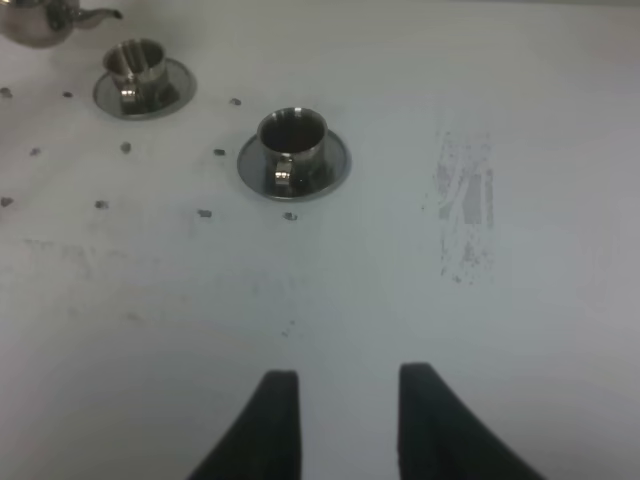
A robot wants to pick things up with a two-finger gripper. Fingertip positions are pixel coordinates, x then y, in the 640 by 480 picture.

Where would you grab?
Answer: [[101, 105], [189, 79]]

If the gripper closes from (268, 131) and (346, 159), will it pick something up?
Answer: Yes

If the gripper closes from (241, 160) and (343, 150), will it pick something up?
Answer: Yes

